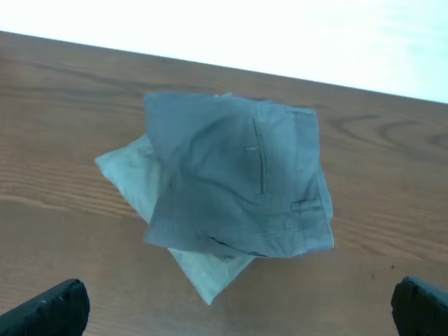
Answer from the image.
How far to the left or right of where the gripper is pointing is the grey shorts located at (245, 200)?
0.004 m to the right
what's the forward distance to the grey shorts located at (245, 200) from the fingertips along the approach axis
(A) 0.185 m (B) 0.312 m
B
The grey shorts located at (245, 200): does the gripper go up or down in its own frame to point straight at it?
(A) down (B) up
A
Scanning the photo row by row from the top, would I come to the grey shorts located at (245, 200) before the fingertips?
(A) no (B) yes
B
